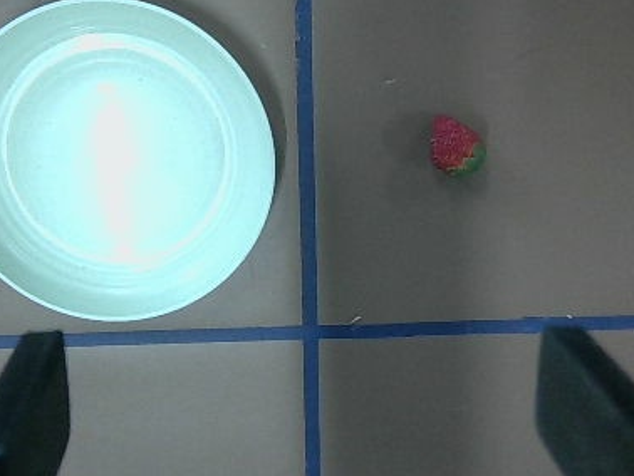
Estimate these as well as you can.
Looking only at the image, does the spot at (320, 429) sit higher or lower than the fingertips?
lower
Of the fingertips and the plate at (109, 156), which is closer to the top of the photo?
the plate at (109, 156)
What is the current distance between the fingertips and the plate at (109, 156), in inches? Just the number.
13.2
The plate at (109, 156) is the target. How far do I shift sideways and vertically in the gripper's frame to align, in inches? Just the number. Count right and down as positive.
[-4.0, 1.1]
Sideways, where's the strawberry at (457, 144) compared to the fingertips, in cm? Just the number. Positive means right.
10.4
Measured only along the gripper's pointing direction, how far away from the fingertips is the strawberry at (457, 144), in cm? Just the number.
29.8
